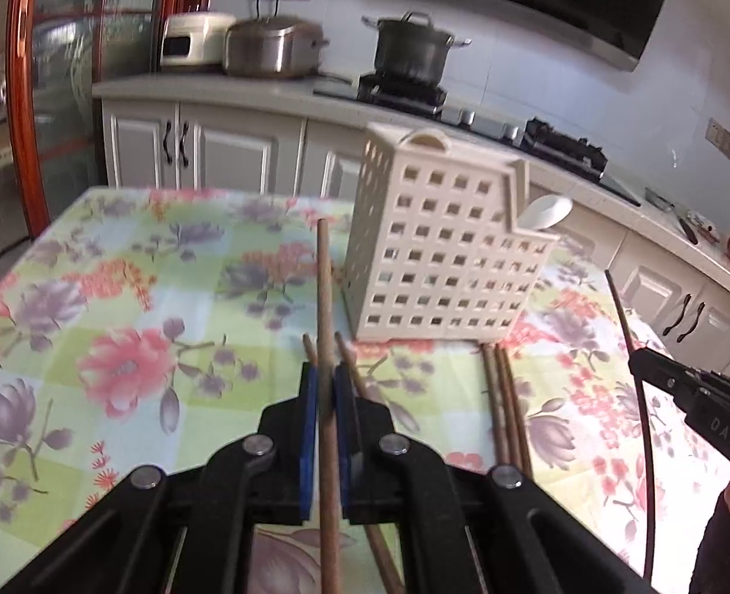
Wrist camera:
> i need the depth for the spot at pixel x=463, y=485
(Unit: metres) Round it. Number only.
0.07
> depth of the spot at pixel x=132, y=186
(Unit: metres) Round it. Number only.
0.98
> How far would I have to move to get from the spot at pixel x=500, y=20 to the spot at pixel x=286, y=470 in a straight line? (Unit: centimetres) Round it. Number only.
133
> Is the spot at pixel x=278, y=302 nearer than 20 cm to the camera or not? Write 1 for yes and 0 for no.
0
